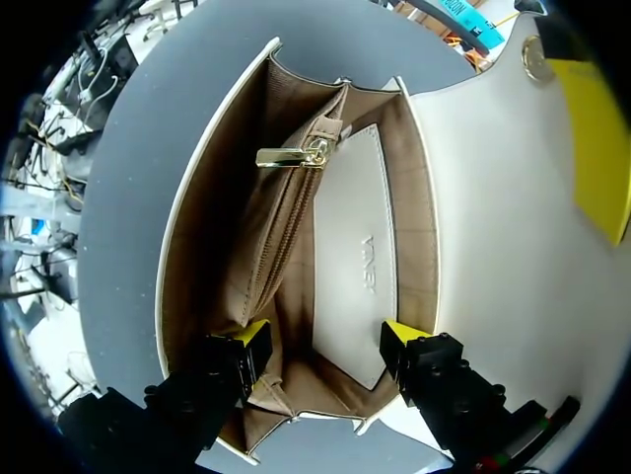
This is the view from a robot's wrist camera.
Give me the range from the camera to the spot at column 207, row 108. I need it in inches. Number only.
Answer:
5.9
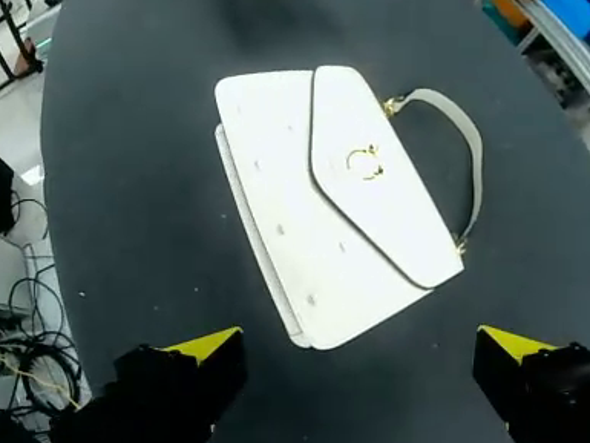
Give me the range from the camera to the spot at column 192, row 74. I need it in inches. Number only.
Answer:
11.8
